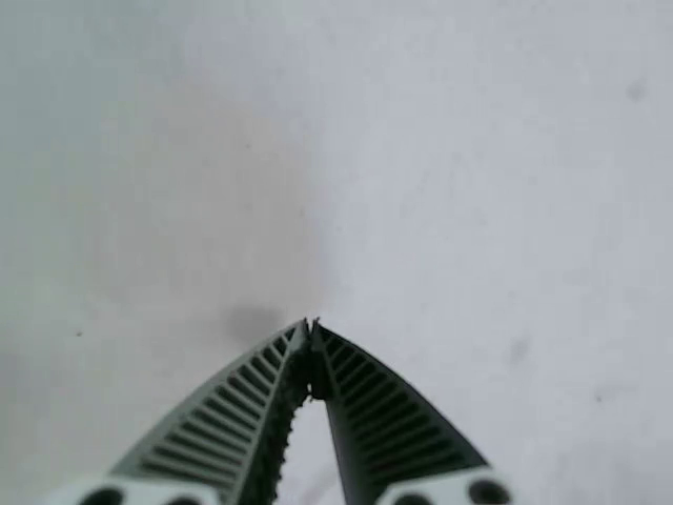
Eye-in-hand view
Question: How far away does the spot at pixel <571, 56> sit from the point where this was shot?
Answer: Approx. 123 mm.

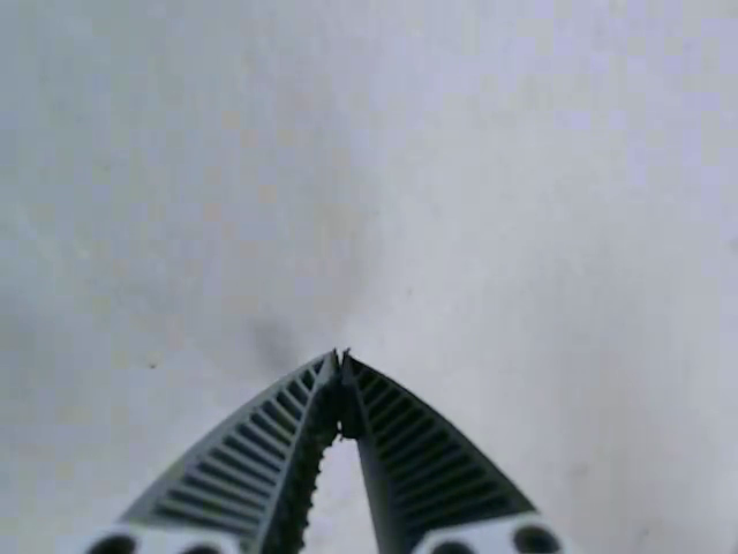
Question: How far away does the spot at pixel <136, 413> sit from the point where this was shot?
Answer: Approx. 128 mm.

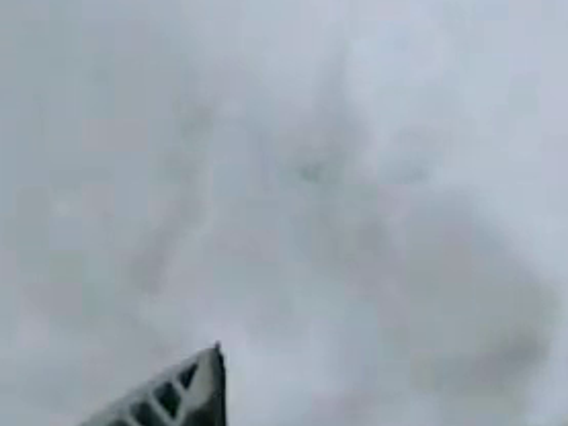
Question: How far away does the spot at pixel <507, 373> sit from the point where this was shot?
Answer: Approx. 127 mm.

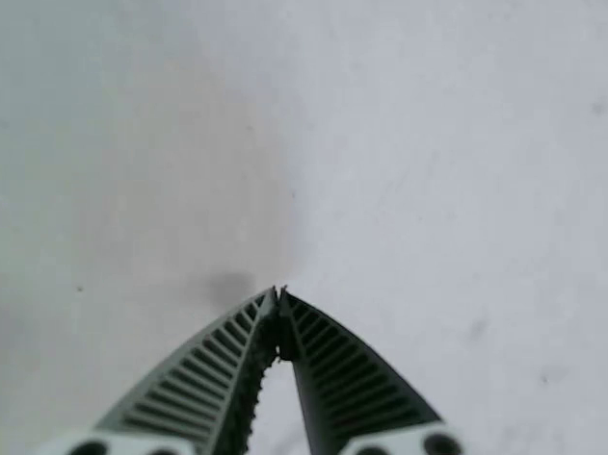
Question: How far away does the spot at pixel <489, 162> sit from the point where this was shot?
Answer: Approx. 131 mm.

